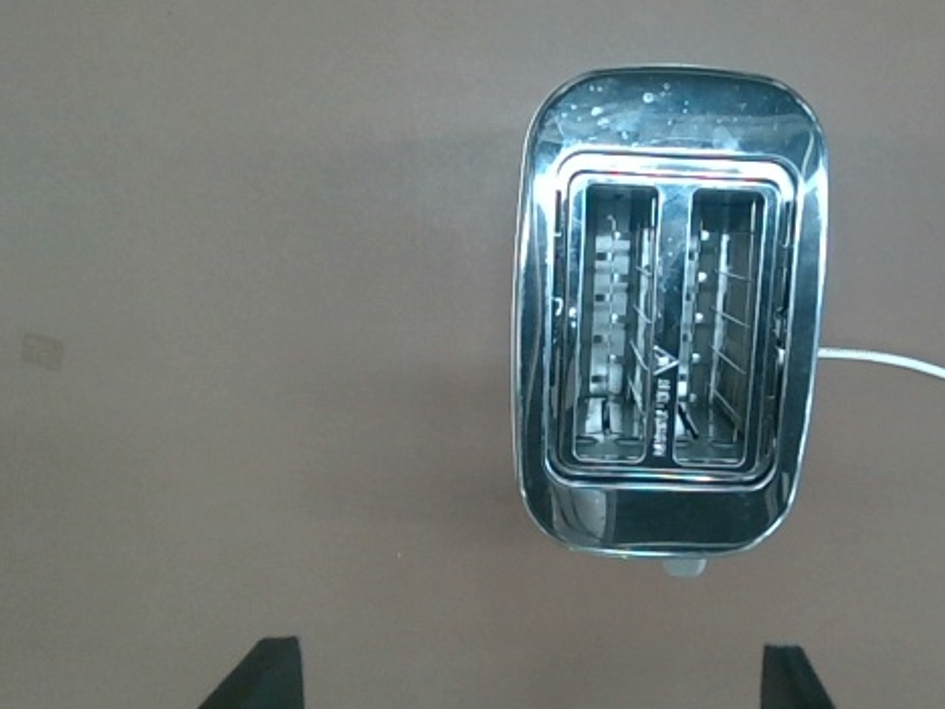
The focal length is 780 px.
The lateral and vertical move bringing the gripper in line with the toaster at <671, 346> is 5 cm to the right and 5 cm up.
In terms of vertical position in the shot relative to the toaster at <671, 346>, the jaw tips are further down.
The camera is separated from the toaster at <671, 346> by 40 cm.
